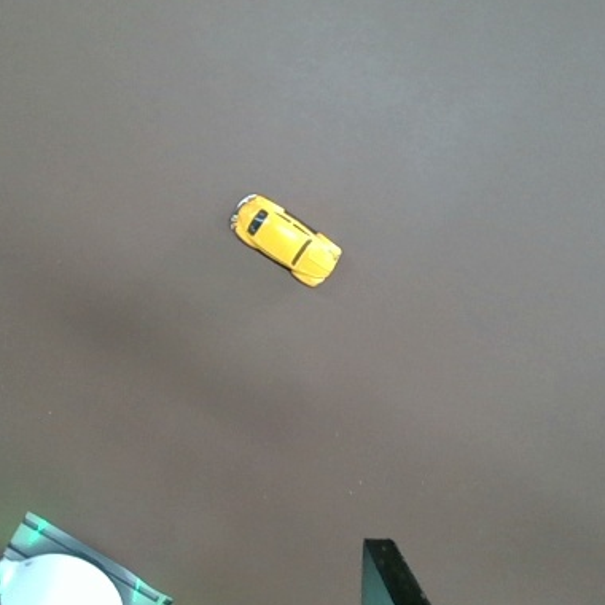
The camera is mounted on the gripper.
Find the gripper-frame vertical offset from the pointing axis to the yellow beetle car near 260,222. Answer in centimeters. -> up by 11.3
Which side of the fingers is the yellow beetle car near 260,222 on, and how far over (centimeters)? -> right by 4.6
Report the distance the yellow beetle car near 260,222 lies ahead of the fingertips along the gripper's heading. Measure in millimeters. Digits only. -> 420
